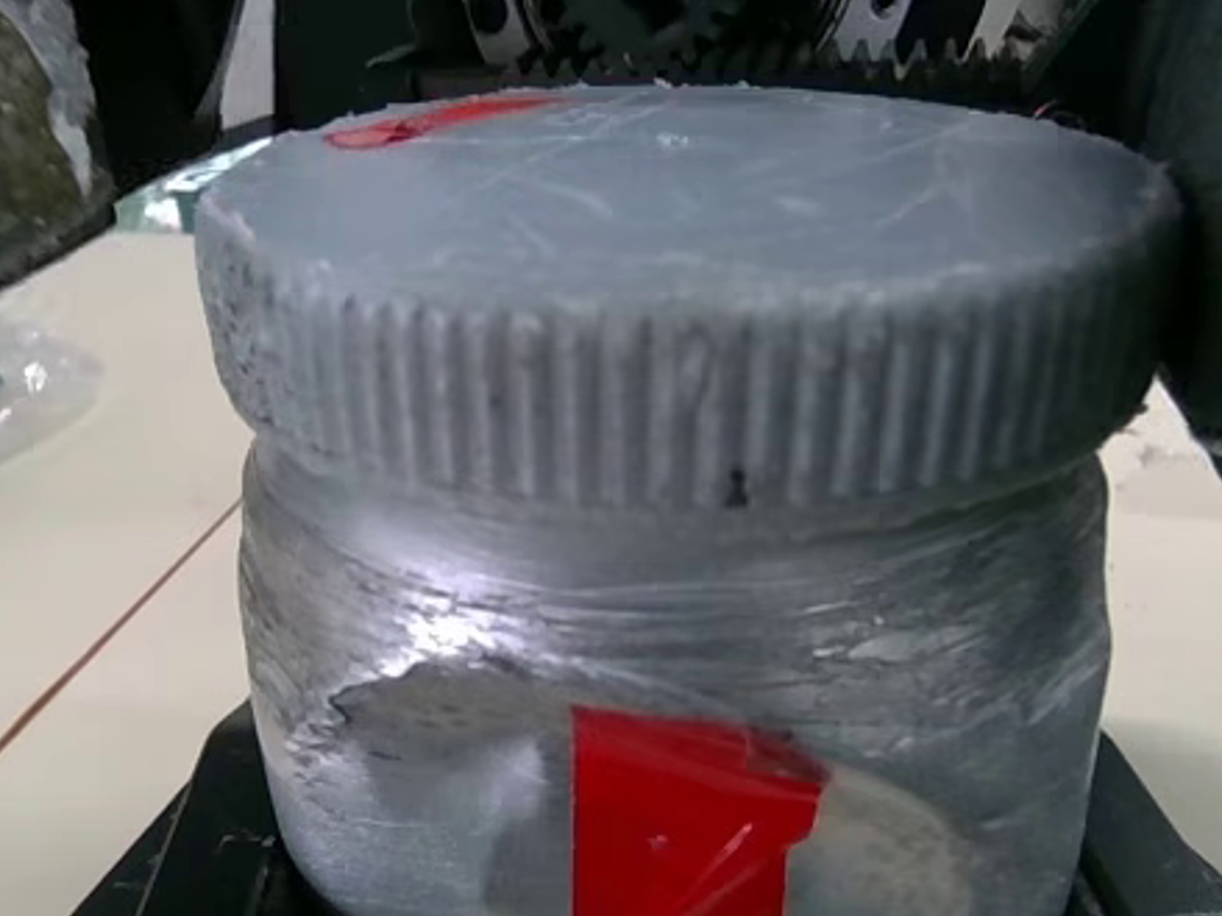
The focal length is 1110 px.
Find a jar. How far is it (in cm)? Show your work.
Location: (677, 858)
Endpoints: (251, 680), (1103, 680)
Size in pixels = 1103 − 251 = 852 px
Actual size ≈ 4.7 cm
Distance = focal length × actual size / size in pixels = 1110 × 4.7 / 852 = 6.1 cm
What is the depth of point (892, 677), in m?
0.054
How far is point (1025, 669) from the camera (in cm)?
5.6
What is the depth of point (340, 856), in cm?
6.3
